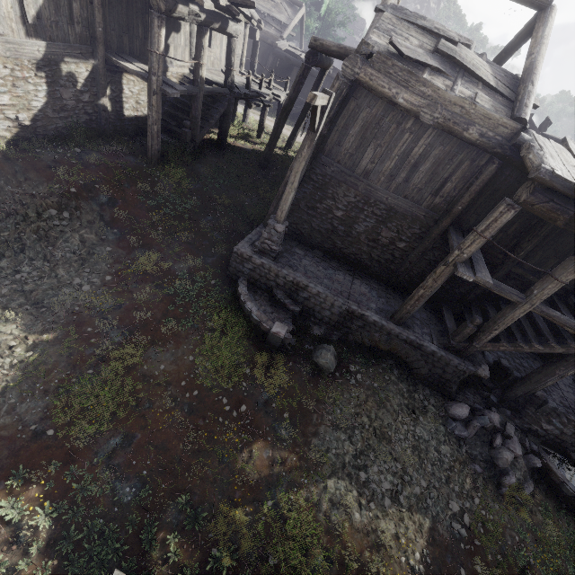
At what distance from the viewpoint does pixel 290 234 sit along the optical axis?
1102 centimetres

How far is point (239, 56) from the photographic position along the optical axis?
52.5 ft

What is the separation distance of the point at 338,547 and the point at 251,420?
3.22 metres

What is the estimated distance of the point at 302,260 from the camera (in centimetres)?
1015

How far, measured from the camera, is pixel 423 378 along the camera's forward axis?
9.44 metres

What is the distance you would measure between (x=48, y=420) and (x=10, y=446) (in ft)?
2.10

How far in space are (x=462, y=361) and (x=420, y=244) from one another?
3992mm

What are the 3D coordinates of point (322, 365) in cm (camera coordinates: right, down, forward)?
(103, 231, 855)

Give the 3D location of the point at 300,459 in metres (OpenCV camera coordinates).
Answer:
(0.32, 4.23, 7.07)

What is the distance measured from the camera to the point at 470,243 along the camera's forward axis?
7387 mm

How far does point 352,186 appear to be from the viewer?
9438 mm

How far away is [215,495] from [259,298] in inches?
204

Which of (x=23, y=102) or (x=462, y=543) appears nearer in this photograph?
(x=462, y=543)

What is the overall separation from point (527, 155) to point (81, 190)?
12262mm

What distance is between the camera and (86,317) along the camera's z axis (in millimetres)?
7469

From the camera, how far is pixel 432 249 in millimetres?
9906

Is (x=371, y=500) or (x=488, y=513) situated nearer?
(x=371, y=500)

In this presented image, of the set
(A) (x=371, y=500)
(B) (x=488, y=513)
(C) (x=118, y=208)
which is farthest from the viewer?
(C) (x=118, y=208)

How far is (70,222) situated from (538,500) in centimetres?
1599

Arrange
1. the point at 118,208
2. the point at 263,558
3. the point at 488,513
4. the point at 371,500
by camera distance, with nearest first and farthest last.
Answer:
the point at 263,558 → the point at 371,500 → the point at 488,513 → the point at 118,208

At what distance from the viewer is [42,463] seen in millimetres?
5504

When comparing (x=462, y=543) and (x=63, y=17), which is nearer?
(x=462, y=543)

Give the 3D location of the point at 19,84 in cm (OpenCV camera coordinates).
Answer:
(-731, -555, 784)
